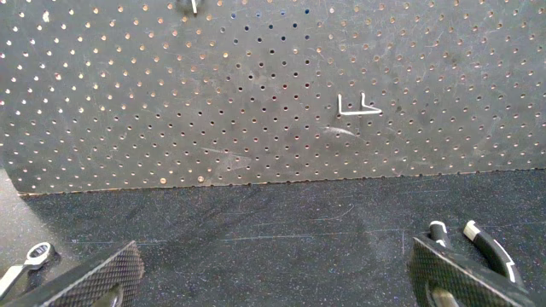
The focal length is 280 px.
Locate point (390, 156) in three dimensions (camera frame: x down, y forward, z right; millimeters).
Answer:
(3, 359, 160)

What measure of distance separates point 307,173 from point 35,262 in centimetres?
31.3

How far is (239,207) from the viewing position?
1.109 ft

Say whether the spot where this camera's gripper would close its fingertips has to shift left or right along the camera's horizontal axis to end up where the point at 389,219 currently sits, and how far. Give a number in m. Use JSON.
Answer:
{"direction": "right", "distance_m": 0.135}

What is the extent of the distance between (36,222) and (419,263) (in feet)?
1.367

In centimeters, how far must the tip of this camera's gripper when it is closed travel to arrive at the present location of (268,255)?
19.0

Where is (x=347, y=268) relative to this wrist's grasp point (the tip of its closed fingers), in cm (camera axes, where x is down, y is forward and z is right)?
(7.1, 16.0, 7.4)

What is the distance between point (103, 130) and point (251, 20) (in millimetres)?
224

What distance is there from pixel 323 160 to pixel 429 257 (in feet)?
0.928

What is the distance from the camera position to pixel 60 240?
30.7 cm

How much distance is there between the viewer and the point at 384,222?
305 millimetres

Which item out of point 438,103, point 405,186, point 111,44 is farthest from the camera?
point 405,186

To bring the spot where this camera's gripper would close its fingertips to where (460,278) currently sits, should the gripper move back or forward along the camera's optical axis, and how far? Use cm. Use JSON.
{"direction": "back", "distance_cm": 2.8}

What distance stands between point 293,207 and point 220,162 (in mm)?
111

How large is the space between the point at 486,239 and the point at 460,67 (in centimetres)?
18.5

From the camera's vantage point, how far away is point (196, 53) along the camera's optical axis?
0.992 ft

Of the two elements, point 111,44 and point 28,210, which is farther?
point 28,210

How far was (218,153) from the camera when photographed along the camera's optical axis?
35.7cm

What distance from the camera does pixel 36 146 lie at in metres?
0.350

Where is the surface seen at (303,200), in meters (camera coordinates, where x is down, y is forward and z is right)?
(0.058, 0.343, 0.044)

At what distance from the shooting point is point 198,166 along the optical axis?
14.39 inches

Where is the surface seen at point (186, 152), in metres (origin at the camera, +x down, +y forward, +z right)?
(-0.003, 0.356, -0.104)

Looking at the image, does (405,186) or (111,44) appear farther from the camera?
(405,186)

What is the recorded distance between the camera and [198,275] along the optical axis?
26.0 centimetres

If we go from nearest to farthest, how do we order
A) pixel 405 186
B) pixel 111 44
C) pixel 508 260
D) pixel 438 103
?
pixel 508 260 < pixel 111 44 < pixel 438 103 < pixel 405 186

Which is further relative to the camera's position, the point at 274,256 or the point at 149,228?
the point at 149,228

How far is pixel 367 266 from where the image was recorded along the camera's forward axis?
257 mm
